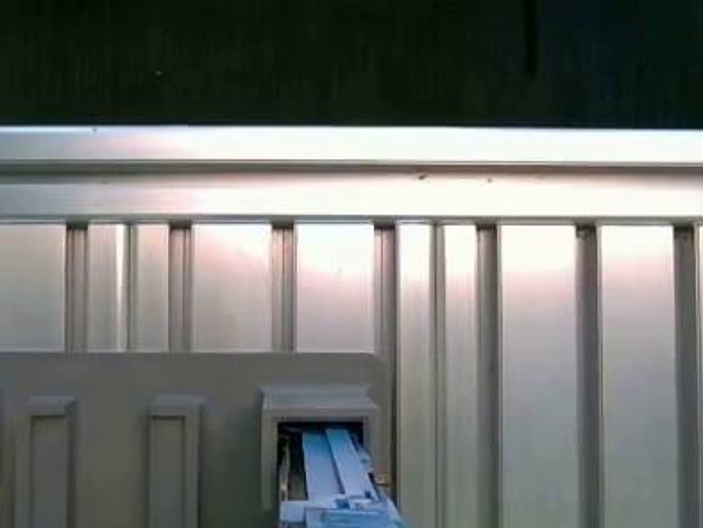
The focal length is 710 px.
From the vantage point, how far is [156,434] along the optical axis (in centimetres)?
24.9

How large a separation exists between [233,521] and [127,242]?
0.367 feet

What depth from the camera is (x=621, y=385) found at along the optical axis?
0.284m

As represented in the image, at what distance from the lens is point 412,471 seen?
0.897ft

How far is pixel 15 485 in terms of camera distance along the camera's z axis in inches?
9.53

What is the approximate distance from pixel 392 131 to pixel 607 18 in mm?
1017

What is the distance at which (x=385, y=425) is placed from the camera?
0.270 metres

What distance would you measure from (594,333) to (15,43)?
1049 millimetres

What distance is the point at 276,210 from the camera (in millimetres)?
273

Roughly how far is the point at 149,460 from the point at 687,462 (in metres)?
0.208

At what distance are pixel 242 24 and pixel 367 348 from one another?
0.927m

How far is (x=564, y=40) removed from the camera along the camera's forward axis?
3.762 feet

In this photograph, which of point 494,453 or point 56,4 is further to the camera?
point 56,4

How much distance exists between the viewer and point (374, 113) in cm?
110.6

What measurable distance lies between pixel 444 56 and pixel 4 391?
98.5 cm

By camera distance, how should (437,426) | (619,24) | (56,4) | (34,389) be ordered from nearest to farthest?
(34,389)
(437,426)
(56,4)
(619,24)

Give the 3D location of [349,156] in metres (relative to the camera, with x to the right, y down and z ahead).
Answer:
(-0.001, -0.041, 0.276)

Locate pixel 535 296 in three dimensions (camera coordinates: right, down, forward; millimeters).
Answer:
(72, 13, 283)

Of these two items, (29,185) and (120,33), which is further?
(120,33)

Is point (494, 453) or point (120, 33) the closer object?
point (494, 453)

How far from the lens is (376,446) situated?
231mm

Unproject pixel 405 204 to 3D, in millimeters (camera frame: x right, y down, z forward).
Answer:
(20, -23, 279)

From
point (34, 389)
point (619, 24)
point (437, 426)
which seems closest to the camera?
point (34, 389)
